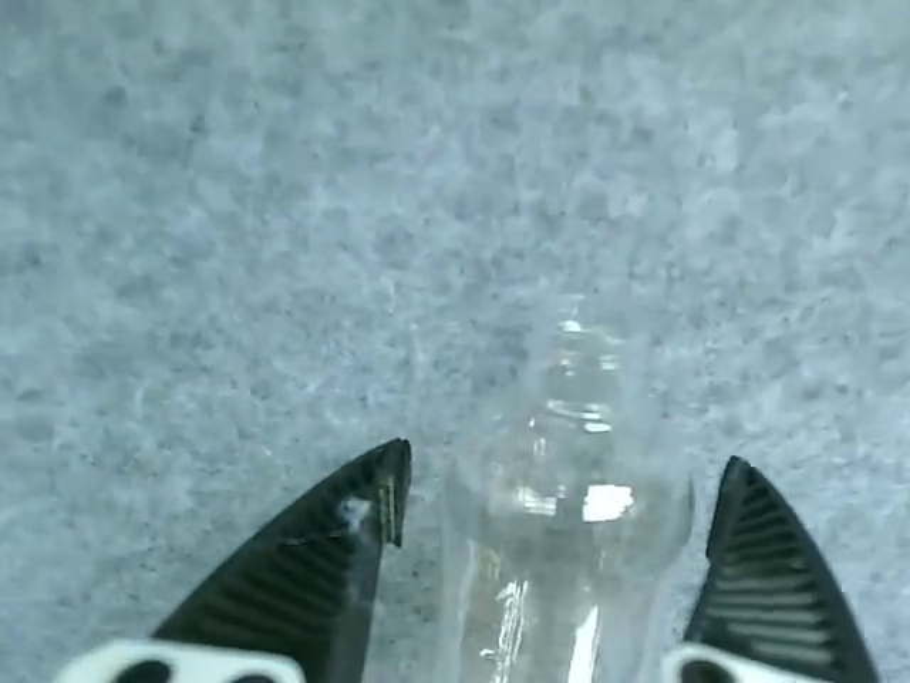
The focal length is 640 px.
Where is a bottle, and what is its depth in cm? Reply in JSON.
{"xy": [563, 454], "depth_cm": 12.0}
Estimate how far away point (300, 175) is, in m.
0.109
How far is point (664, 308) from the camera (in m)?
0.116
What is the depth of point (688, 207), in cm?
10.9
